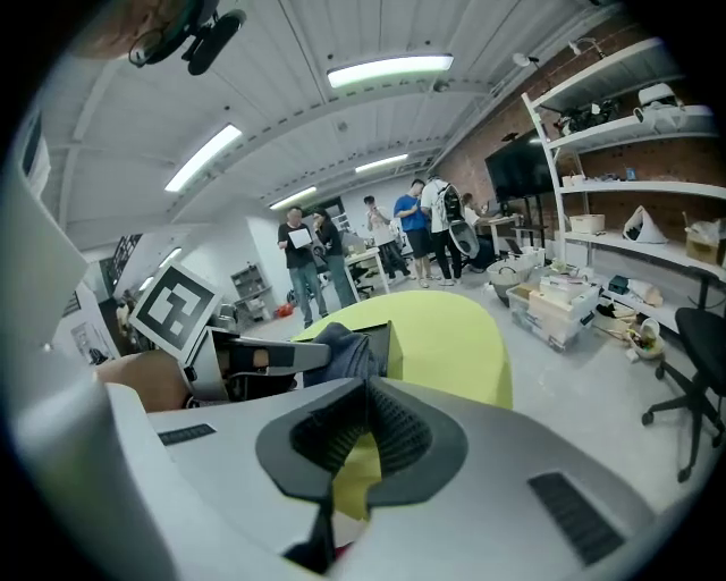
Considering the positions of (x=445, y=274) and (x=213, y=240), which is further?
(x=213, y=240)

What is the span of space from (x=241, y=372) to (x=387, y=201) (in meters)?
6.050

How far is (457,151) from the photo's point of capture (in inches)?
126.99

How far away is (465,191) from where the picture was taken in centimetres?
361.2

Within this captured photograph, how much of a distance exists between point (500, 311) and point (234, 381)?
6.475 ft

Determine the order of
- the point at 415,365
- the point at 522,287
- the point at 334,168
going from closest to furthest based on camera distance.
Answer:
the point at 415,365
the point at 522,287
the point at 334,168

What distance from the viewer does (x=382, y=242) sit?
3232mm

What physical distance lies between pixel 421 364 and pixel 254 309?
4.300 m

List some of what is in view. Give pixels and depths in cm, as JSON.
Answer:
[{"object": "cloth", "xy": [346, 350], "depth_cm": 20.6}]

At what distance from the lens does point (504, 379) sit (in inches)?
8.59

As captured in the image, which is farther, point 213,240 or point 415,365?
point 213,240

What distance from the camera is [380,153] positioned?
3571 mm

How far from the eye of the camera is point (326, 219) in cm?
226.1

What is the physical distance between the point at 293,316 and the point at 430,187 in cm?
343.2

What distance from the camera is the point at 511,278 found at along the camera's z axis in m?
1.241

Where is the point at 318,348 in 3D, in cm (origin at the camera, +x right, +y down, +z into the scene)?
(-5.4, 6.2, 18.2)

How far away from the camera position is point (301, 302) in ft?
8.411

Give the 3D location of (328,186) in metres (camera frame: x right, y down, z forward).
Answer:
(-1.098, -3.037, 4.347)
